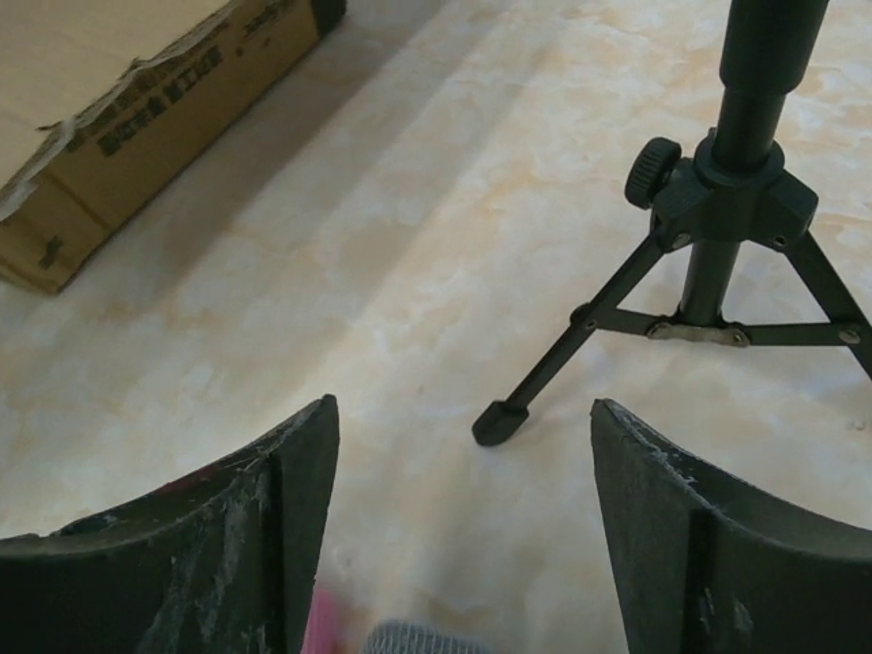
(1) Robot, is the black clip stand at (724, 198) under 20 cm from your finger tips? Return a boolean.
Solution: true
